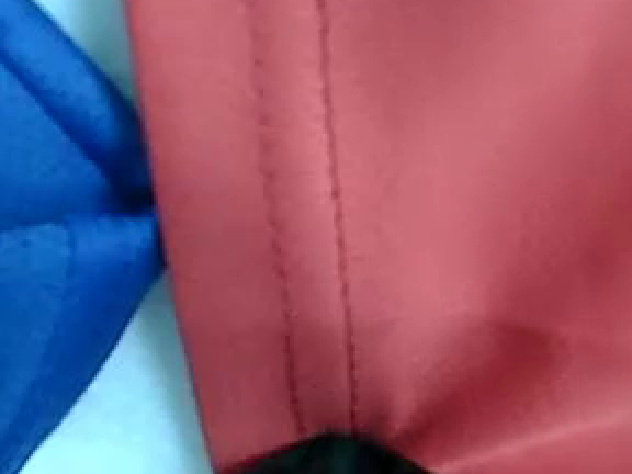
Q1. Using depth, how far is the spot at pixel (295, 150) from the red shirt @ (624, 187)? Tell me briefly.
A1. Around 3.6 cm, point to point.

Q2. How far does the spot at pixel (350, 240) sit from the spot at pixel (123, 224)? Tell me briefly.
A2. Somewhere around 2.4 cm.

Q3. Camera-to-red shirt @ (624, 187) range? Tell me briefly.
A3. The camera is 10.7 cm from the red shirt @ (624, 187).

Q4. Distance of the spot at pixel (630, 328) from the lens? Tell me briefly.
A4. Its depth is about 11.3 cm.

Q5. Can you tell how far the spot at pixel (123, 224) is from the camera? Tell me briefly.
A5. It's roughly 10.2 cm from the lens.

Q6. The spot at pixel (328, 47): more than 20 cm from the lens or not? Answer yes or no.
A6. no

